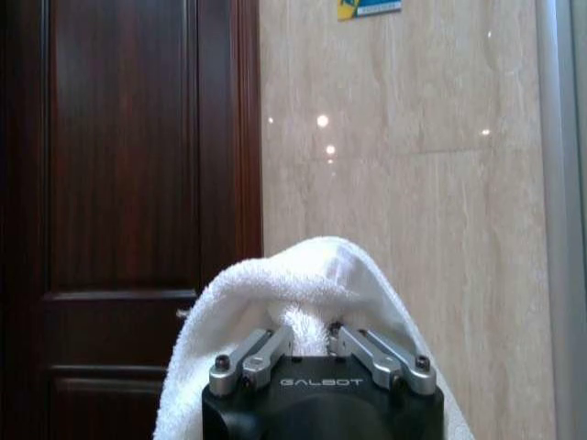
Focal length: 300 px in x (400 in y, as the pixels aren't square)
Is the surface at (462, 228) less than 110 centimetres away from where the picture was taken? True or false? True
Give me the depth of the surface at (84, 329). (in centimeters) No need to be exact. Leave out the unit. 76
the surface at (559, 86) further from lens than the surface at (30, 262)
True or false? False
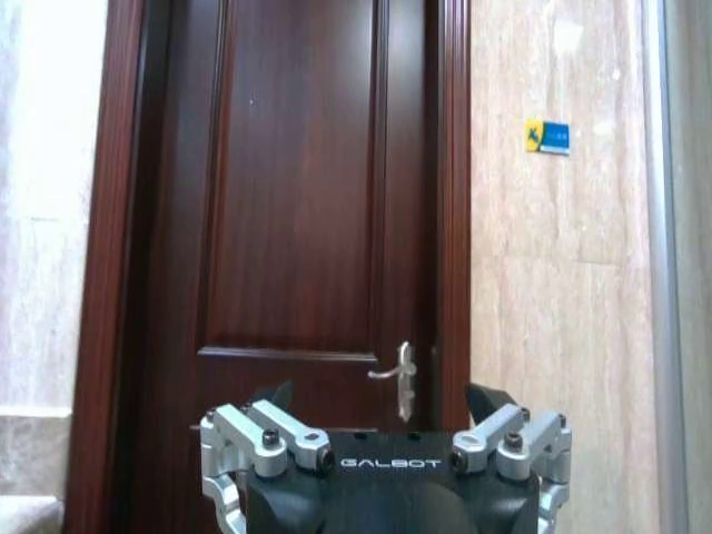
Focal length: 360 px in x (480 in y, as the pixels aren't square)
Is the surface at (414, 368) less than 70 centimetres away from where the picture was taken? True or false? False
Give me the depth of the surface at (95, 432). (in centimeters) No need to be exact. Leave out the unit. 71
the surface at (638, 40) further from lens than the surface at (6, 323)
True or false? True
